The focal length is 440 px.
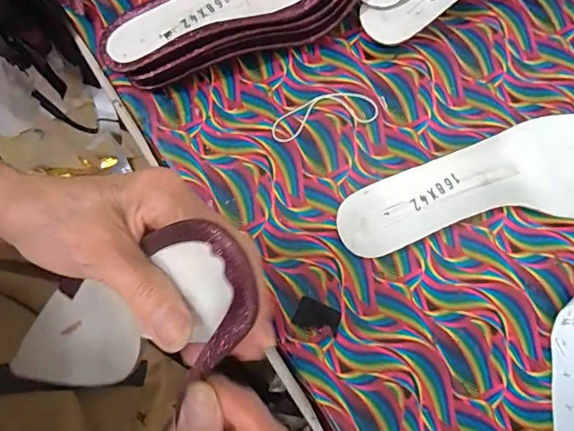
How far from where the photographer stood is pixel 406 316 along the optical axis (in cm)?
33.7

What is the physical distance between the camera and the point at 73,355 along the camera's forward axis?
31.4 cm

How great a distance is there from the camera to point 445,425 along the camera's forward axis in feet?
1.044

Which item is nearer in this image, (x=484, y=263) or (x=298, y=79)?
(x=484, y=263)

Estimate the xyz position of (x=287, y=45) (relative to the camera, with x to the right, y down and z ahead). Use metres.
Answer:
(0.001, -0.145, 0.378)

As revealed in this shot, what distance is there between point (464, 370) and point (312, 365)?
11.3cm

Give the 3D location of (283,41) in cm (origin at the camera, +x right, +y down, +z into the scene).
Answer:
(-0.3, -14.6, 37.4)

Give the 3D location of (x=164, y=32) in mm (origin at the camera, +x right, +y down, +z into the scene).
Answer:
(-96, -144, 349)

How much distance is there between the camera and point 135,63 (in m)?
0.350

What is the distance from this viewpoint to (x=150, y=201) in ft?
0.668

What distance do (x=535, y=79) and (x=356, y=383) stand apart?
0.299 meters

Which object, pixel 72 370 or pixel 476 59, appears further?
pixel 476 59

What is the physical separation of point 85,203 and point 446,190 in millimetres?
260

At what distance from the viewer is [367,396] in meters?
0.322

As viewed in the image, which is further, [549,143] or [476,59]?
[476,59]

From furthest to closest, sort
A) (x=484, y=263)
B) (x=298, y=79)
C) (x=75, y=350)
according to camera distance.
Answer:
(x=298, y=79) > (x=484, y=263) > (x=75, y=350)

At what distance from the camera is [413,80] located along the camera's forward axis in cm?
38.4

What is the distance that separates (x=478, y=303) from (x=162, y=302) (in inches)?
9.86

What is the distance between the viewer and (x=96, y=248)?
0.636ft

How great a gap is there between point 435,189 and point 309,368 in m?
0.166

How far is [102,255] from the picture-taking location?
19.3cm

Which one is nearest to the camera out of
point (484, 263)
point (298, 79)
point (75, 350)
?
point (75, 350)

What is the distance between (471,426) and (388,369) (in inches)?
2.73
